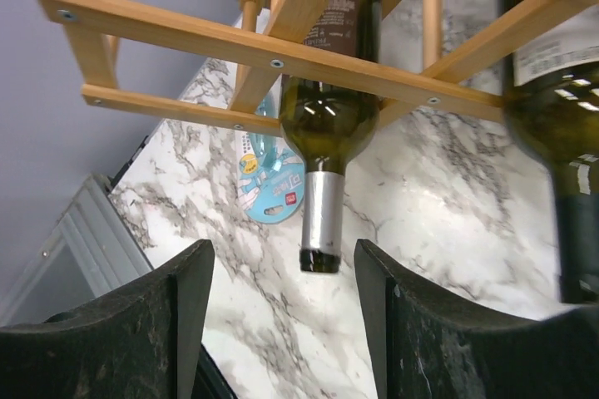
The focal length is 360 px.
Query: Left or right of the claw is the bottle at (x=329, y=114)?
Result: right
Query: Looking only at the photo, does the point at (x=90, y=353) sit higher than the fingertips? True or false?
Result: false
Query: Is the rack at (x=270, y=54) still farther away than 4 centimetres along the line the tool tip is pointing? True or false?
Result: true
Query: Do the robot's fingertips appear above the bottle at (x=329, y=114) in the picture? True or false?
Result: false
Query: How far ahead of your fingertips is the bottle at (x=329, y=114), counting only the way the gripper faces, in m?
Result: 0.119 metres
